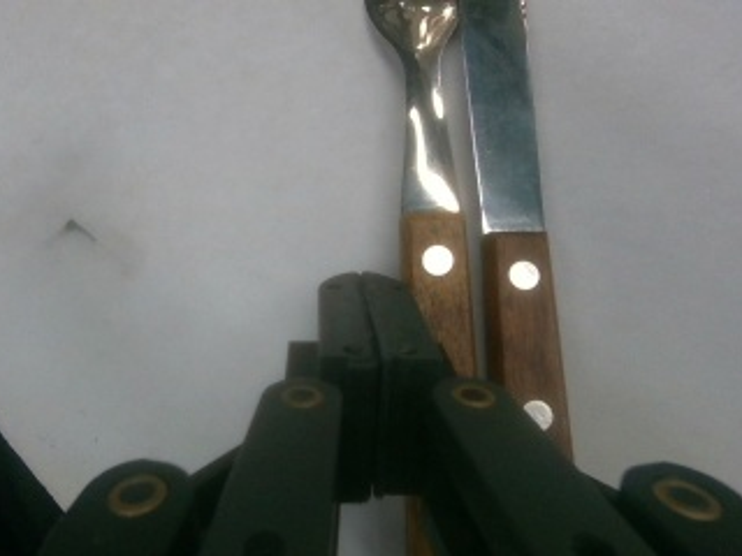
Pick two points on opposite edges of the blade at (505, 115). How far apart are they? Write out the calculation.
True size ~ 1.4 cm
Opposite edges: (471, 118), (531, 113)
Apparent size = sqrt((531 - 471)**2 + (118 - 113)**2) = 60 px
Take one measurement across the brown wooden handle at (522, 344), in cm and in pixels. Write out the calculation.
True size ~ 1.4 cm
Opposite edges: (485, 349), (559, 341)
Apparent size = sqrt((559 - 485)**2 + (349 - 341)**2) = 74 px
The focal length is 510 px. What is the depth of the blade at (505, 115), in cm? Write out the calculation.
Depth = focal length * true size / apparent size = 510 * 1.4 / 60 = 11.9 cm
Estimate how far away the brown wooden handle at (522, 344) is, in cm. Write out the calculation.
Depth = focal length * true size / apparent size = 510 * 1.4 / 74 = 9.6 cm
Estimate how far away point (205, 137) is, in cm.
12.7
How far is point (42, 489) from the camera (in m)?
0.117
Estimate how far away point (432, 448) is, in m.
0.068
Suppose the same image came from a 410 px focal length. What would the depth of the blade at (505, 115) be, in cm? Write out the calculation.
Depth = focal length * true size / apparent size = 410 * 1.4 / 60 = 9.6 cm
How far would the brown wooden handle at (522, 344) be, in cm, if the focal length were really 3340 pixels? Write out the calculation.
Depth = focal length * true size / apparent size = 3340 * 1.4 / 74 = 63.2 cm
